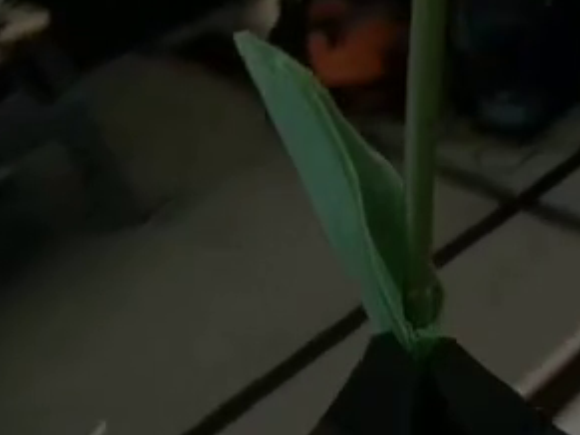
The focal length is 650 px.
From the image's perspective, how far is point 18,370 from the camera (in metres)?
2.199

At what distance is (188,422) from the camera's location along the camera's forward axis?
1.768 m

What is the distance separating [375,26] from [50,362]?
189.1cm

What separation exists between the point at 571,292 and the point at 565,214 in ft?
1.227

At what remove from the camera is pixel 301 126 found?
111 millimetres

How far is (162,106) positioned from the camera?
3.829 metres

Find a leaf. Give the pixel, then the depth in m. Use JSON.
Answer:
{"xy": [343, 186], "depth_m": 0.107}

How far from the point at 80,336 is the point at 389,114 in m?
1.638

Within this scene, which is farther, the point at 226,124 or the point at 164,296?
the point at 226,124

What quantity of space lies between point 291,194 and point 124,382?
3.320 feet

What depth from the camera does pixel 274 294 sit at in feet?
6.988

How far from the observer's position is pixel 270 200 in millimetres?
2646

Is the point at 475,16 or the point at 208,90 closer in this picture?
the point at 475,16

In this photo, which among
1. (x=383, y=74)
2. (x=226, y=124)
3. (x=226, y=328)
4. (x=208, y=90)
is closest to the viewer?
(x=226, y=328)

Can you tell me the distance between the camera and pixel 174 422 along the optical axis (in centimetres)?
178.4

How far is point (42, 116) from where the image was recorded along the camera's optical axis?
2.715 meters

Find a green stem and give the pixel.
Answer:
(425, 76)

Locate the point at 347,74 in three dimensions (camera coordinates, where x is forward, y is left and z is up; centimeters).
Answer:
(295.7, -26.8, 64.2)

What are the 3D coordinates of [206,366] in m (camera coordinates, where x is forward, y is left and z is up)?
(1.939, 0.246, -0.444)
